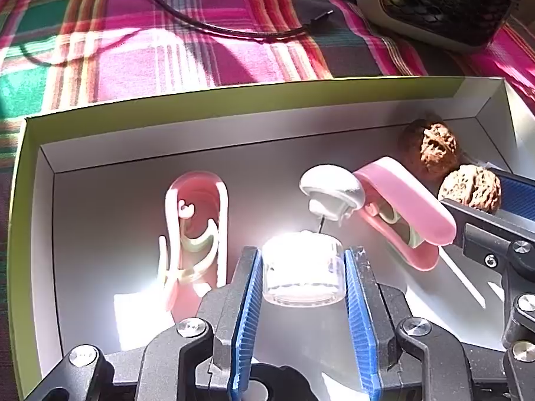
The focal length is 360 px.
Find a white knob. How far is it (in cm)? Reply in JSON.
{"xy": [336, 193], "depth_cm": 13.0}
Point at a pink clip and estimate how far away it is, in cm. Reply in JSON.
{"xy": [401, 209], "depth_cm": 13.1}
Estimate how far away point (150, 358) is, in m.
0.065
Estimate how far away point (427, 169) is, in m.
0.158
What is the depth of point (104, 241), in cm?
11.8
